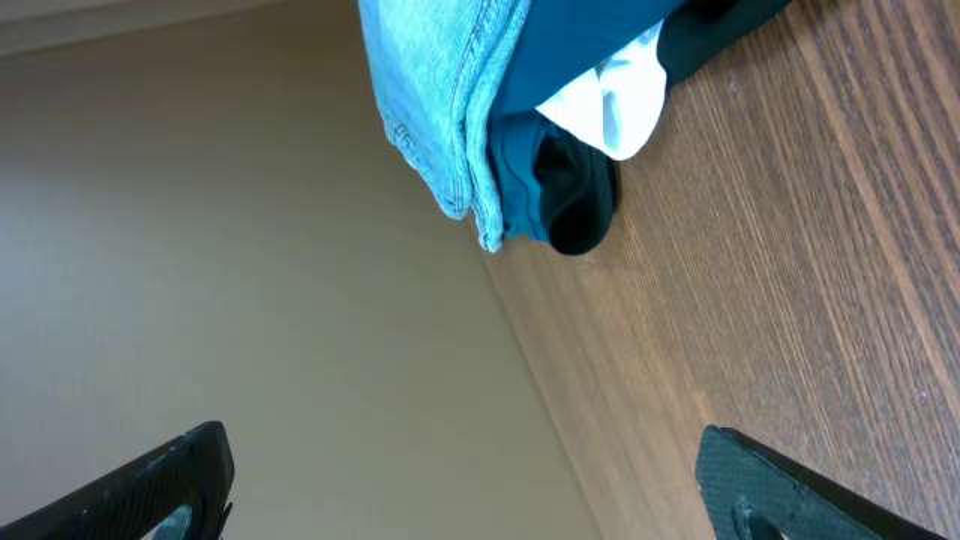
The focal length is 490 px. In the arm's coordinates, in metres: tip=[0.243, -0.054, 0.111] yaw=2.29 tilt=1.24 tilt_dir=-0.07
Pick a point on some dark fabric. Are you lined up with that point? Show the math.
Dark fabric: at (705, 27)
Going straight down, the gripper lands at: (934, 217)
Offset right in the image ≈ -0.075 m
Offset up in the image ≈ -0.001 m
Image right, in the arm's axes = (cos(yaw), sin(yaw)) = (cos(2.29), sin(2.29)) = (-0.659, 0.752)
Image up, in the arm's axes = (-sin(yaw), cos(yaw)) = (-0.752, -0.659)
Move = offset right × image right + offset up × image up = -0.075 × (-0.659, 0.752) + (-0.001) × (-0.752, -0.659) = (0.050, -0.056) m
Goal = tip + move = (0.243, -0.054) + (0.050, -0.056) = (0.293, -0.110) m
Length of the move = √(0.050² + (-0.056)²) = 0.075 m
Lined up (within 0.02 m)? 0.075 ≥ 0.02, so no
